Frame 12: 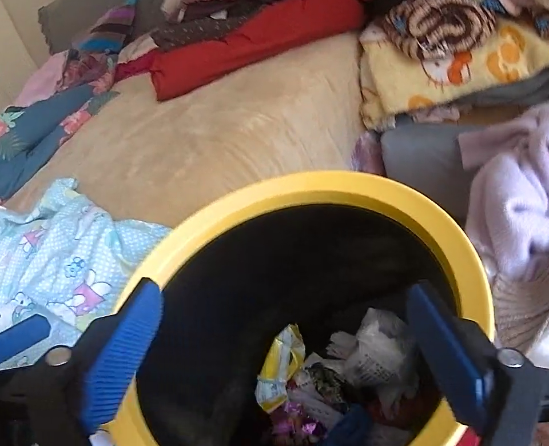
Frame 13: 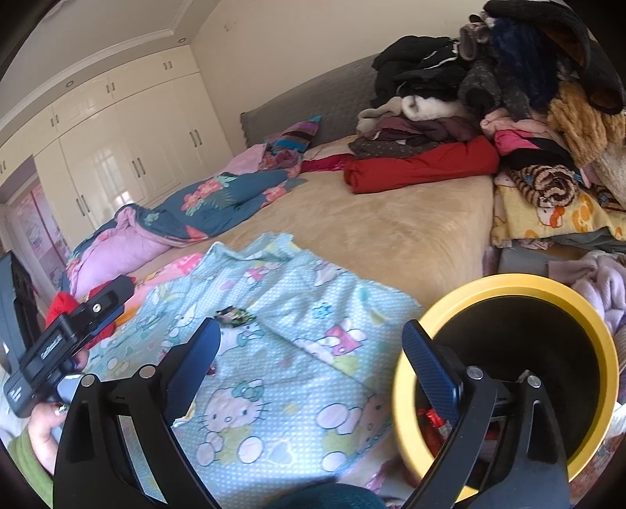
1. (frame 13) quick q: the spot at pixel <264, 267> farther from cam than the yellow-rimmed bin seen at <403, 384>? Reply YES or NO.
YES
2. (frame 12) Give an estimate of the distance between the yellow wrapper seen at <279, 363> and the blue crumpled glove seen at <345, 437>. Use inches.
I'd say 4.7 in.
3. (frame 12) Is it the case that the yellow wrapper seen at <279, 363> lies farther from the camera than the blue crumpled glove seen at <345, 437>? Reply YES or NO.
YES
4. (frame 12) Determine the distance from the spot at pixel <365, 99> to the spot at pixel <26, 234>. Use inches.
About 28.1 in, straight-line.
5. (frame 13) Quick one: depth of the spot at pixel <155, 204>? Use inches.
Looks like 93.2 in.
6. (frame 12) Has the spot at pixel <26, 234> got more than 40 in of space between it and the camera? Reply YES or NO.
NO
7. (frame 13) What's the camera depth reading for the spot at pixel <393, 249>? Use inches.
16.9 in or so.
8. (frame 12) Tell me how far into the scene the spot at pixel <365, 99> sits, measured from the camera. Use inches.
27.3 in or so.
